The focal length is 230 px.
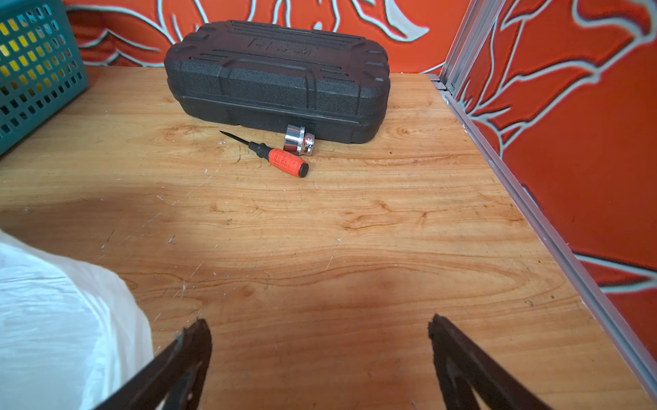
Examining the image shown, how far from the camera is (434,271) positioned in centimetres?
18.8

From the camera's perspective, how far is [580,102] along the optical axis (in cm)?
25.1

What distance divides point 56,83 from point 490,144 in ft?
1.95

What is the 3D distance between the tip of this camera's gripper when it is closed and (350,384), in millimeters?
77

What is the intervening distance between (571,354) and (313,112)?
0.27 meters

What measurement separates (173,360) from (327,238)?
5.51 inches

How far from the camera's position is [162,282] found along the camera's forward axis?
17.2 cm

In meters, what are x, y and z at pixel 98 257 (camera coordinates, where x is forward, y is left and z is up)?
(0.180, 0.175, -0.043)

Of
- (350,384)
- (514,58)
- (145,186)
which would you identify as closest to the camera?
(350,384)

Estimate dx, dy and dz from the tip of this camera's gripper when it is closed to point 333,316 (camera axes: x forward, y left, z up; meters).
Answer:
(0.070, -0.010, -0.029)

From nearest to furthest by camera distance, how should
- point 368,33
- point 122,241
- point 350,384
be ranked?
point 350,384 < point 122,241 < point 368,33

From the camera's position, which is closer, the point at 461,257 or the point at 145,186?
the point at 461,257

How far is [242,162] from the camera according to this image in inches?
9.83

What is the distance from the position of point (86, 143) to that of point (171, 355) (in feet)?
0.97

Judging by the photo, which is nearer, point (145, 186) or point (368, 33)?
point (145, 186)

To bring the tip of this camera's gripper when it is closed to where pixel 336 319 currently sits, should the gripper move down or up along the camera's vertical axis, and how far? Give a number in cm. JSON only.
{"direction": "down", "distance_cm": 3.0}

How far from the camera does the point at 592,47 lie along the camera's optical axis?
239 mm

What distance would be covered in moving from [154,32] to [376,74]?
36.3 cm

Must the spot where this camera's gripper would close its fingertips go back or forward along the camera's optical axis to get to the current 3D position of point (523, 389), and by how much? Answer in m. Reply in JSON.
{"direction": "back", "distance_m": 0.035}

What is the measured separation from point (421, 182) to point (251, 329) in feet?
0.67

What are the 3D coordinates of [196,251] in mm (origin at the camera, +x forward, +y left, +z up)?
(187, 101, -40)

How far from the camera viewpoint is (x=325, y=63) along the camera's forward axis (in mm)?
248

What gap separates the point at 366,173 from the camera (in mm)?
249

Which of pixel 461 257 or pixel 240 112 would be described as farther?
pixel 240 112

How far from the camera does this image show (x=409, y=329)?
0.16 m

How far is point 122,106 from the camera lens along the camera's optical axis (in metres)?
0.30

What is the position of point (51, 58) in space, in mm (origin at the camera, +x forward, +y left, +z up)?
(260, 306, 148)
